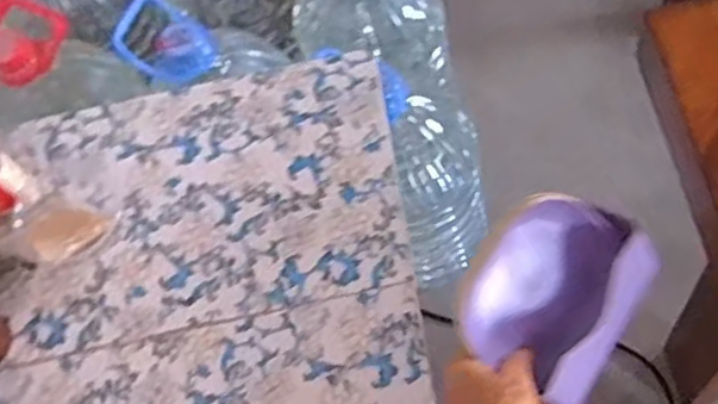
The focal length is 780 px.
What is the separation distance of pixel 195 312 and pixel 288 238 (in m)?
0.122

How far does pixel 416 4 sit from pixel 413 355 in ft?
2.021

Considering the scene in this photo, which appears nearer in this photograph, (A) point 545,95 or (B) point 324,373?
(B) point 324,373

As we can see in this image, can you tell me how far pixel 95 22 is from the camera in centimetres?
132.3

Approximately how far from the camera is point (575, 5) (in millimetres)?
1756

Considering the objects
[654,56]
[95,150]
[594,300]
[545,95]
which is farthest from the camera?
[545,95]

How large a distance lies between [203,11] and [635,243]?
946mm

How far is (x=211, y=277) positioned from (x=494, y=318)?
0.399 meters

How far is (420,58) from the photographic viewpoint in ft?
3.965

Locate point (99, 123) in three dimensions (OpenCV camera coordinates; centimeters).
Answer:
(-28.8, -8.3, 98.3)

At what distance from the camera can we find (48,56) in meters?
1.181

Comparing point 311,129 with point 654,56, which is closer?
point 654,56

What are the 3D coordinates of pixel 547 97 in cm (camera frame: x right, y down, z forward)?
(43.4, -23.9, 178.3)

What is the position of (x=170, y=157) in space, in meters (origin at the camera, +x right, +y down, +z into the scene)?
(-0.202, -0.044, 0.939)

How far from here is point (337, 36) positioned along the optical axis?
118.4 centimetres

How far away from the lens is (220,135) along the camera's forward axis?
3.064 ft

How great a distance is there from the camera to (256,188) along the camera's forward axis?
89.6cm

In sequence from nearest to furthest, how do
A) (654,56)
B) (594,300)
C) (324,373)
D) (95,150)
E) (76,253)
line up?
1. (594,300)
2. (654,56)
3. (324,373)
4. (76,253)
5. (95,150)

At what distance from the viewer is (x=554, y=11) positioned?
1788mm

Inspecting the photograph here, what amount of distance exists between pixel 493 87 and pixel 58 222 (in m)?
1.185

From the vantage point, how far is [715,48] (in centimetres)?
64.9

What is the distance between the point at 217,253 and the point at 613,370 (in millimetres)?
753

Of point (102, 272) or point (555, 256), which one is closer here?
point (555, 256)
